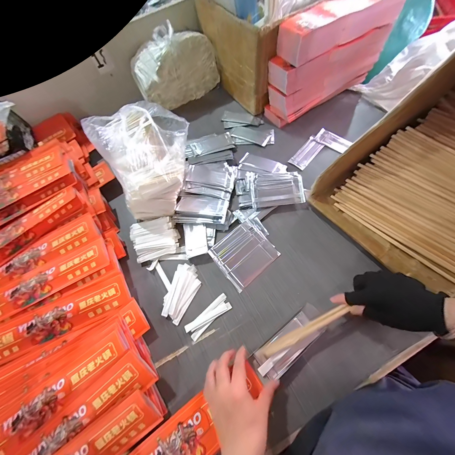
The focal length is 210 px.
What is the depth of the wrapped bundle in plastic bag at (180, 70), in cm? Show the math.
Opposite edges: (135, 82), (212, 44)
Physical size ≈ 26.9 cm
Apparent size = sqrt((212 - 135)^2 + (82 - 44)^2) = 86 px
Distance from the camera = focal length * physical size / apparent size = 210 * 26.9 / 86 = 65.7 cm
